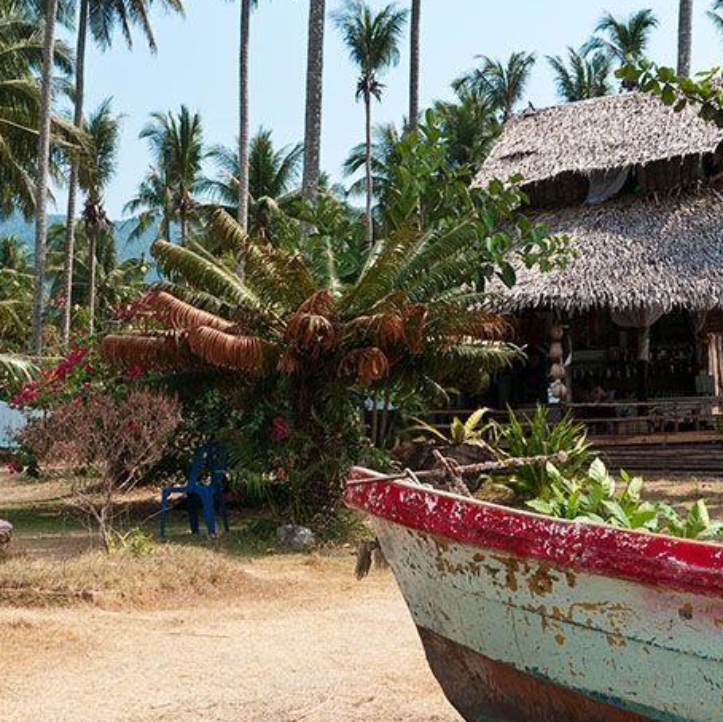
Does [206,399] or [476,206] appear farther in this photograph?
[206,399]

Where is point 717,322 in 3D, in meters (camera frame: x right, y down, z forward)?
(6.75, -0.73, 20.83)

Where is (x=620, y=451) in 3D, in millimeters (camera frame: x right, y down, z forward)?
(4422, 1555, 18682)

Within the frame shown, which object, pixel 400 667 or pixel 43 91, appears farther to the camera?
pixel 43 91

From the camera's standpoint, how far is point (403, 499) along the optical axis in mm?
4286

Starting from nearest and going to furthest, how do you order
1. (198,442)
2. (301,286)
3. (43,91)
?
(301,286) → (198,442) → (43,91)

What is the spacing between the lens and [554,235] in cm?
1966

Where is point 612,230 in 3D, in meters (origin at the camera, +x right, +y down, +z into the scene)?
(4.36, -2.28, 18.98)

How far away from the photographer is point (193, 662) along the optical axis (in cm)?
653

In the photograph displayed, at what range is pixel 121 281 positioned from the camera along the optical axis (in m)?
50.7

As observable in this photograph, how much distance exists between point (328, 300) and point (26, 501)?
7.51 metres

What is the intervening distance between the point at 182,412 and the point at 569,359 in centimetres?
863

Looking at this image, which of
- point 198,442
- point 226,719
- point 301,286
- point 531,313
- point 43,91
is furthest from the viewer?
point 43,91

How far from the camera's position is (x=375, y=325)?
34.4ft

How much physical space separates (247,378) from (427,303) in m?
2.12

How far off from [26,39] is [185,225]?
32.7ft

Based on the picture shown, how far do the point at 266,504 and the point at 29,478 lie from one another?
23.3 ft

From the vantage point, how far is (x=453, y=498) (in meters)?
4.14

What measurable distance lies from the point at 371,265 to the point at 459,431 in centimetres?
204

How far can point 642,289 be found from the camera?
17.1m

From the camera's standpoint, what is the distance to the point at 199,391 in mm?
12271

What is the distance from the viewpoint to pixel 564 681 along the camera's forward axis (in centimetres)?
391
